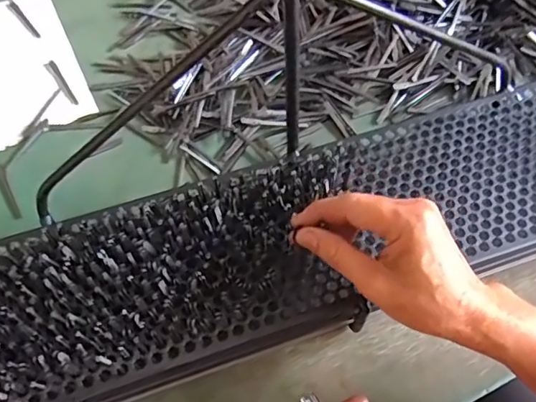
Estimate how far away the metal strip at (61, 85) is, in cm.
53.0
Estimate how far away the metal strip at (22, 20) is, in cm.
56.5
